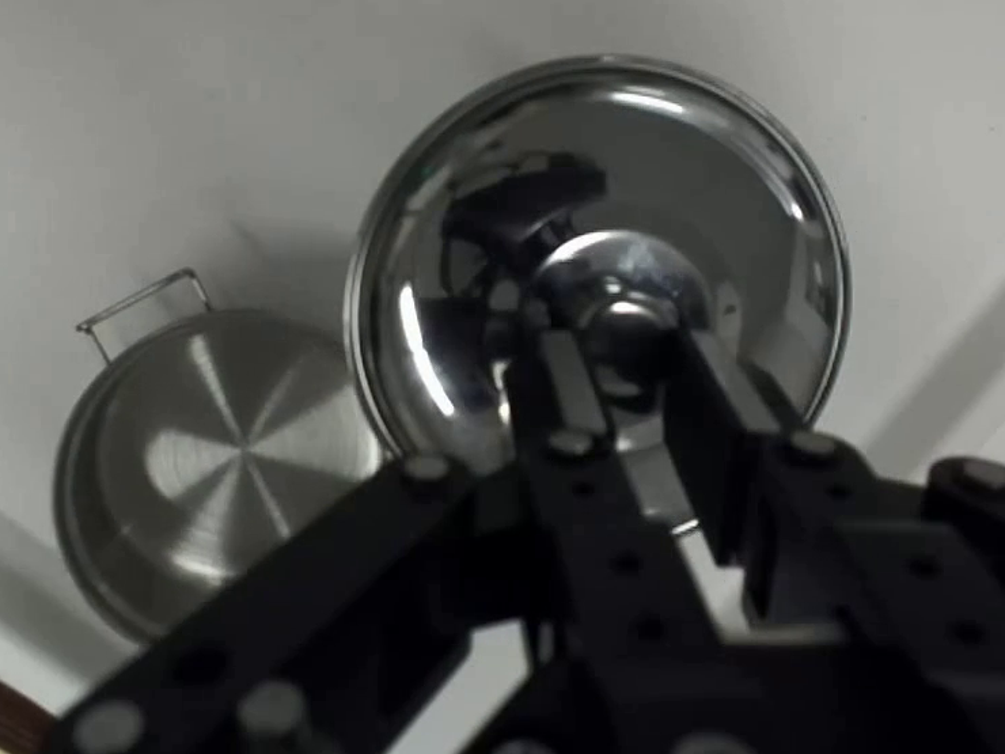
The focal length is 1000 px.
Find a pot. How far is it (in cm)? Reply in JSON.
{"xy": [212, 465], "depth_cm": 30.0}
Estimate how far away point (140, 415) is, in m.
0.283
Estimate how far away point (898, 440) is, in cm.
34.3
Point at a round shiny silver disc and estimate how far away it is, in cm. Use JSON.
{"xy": [660, 166], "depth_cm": 19.0}
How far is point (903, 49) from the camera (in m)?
0.327
